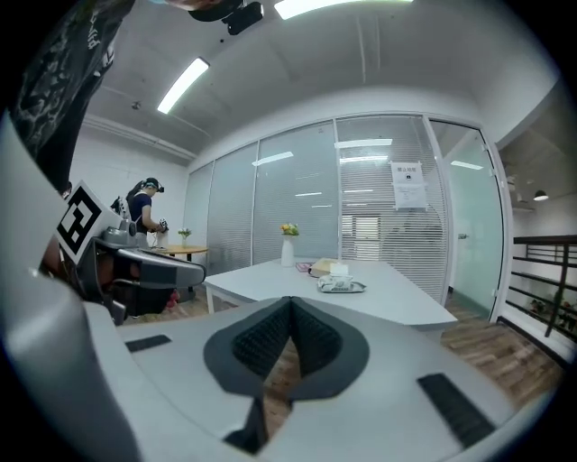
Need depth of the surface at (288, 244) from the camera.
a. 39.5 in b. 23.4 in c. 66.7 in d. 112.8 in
a
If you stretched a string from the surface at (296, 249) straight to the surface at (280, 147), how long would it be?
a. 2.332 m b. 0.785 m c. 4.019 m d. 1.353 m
d
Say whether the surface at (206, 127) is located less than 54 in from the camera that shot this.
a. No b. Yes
a
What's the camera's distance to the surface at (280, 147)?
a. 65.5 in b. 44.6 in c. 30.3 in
a
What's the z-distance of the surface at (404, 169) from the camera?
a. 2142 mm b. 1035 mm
b
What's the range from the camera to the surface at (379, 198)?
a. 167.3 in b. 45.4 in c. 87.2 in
b
